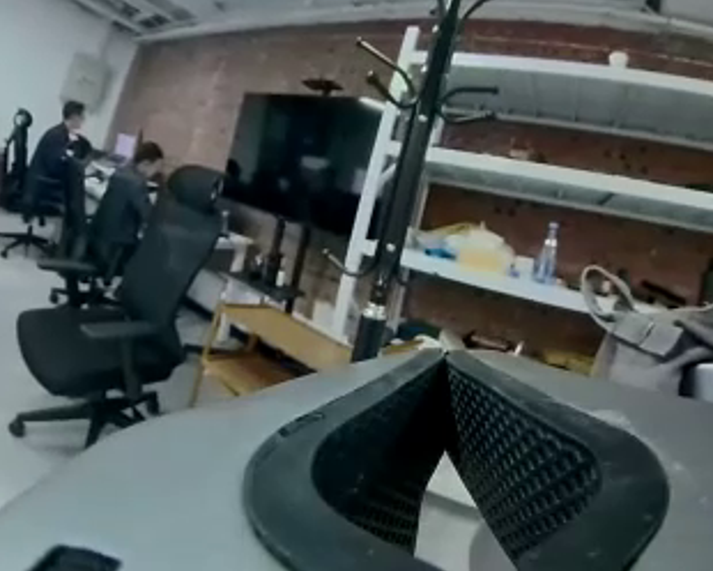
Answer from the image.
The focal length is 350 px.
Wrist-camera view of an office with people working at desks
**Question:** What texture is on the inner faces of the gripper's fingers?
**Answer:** A grid of small raised bumps

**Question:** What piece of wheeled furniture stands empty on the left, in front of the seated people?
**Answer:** Chair

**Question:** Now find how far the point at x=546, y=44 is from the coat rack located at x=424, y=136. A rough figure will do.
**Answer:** 6 feet

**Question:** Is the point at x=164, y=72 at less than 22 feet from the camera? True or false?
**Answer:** True

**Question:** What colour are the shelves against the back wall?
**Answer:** White

